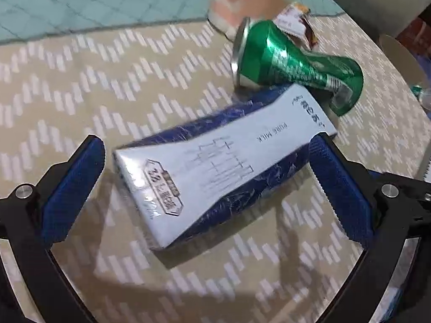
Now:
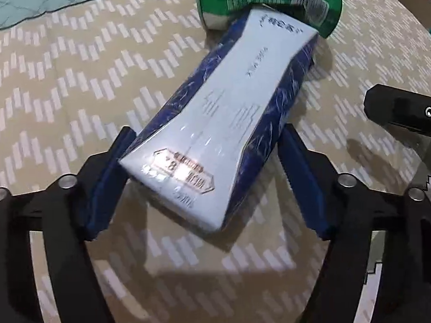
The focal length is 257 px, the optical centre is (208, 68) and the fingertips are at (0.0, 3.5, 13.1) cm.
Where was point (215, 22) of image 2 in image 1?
[250, 83]
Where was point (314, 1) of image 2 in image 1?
[342, 90]
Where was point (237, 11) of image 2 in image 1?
[275, 82]
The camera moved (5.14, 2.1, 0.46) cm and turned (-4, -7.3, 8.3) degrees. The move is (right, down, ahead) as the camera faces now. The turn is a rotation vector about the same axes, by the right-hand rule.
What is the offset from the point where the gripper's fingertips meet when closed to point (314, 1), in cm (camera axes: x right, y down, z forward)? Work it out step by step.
Match in image 1: (342, 90)
Lens distortion: too large to triangulate
Depth ≈ 14.6 cm
Right of the camera ≈ 6.5 cm
Down from the camera ≈ -4.1 cm
From the fingertips = (right, down, depth) - fingertips = (6.5, -4.1, 14.6) - (0.0, 3.5, 13.1) = (6.5, -7.6, 1.5) cm
Would the fingertips close on that exact spot? no
